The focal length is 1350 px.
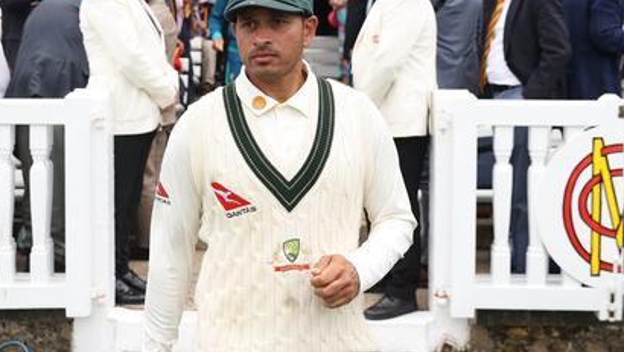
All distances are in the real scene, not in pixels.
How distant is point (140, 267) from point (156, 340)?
4.10m

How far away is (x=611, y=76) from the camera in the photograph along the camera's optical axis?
7.75 metres

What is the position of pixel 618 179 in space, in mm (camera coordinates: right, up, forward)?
(1396, -14, 6148)

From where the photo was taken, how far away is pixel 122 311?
21.1 feet

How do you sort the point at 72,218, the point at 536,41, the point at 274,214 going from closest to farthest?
1. the point at 274,214
2. the point at 72,218
3. the point at 536,41

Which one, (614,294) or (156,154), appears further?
(156,154)

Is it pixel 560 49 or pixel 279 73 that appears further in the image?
pixel 560 49

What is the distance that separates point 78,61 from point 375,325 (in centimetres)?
239

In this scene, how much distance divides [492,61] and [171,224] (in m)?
4.38

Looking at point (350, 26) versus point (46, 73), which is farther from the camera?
point (350, 26)

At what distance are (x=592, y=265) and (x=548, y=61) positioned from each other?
1422mm

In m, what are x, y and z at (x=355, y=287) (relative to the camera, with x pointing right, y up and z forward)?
(0.10, -0.26, 3.21)

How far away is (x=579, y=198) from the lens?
6164 mm

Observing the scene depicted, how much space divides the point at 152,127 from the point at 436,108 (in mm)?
1481

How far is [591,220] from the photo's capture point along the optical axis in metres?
6.17

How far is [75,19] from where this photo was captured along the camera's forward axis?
7478 millimetres

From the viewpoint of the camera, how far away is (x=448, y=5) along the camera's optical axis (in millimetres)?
7140

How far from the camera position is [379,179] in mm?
3469

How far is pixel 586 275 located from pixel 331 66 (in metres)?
7.80

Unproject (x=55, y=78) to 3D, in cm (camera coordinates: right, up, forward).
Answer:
(-142, 54, 743)

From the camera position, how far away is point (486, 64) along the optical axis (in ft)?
24.8

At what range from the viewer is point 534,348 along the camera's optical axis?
651 cm

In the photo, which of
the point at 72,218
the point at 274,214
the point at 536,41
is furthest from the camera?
the point at 536,41
